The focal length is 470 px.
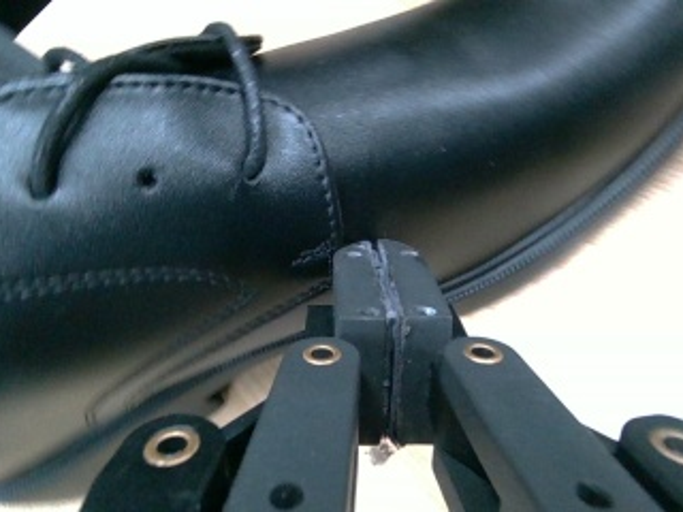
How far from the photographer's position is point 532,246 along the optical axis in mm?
129

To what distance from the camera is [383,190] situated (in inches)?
3.88

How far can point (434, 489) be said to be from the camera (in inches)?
4.89

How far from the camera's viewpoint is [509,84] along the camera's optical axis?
103 mm

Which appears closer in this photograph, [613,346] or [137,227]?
[137,227]

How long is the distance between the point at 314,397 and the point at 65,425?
6.9cm

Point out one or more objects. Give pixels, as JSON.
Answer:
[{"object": "laces", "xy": [255, 126]}]

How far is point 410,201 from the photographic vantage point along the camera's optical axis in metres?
0.10

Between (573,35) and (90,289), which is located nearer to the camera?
(90,289)

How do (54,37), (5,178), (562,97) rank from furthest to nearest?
(54,37)
(562,97)
(5,178)

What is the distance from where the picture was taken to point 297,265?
100mm

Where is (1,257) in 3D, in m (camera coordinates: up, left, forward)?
(0.000, 0.059, 0.080)

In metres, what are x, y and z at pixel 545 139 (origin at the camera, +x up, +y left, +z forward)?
(0.026, -0.046, 0.106)

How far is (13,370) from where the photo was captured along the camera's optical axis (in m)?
0.09

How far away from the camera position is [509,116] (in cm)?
10.2

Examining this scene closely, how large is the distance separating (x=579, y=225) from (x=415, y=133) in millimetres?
64

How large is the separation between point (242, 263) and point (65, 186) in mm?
35

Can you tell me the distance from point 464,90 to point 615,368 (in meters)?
0.08
